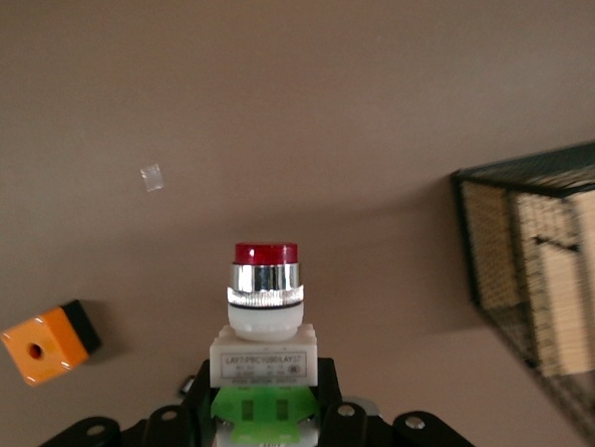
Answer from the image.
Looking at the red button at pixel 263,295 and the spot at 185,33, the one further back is the spot at 185,33.
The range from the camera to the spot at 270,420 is 134 mm.
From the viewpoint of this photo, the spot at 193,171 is 474 mm away.
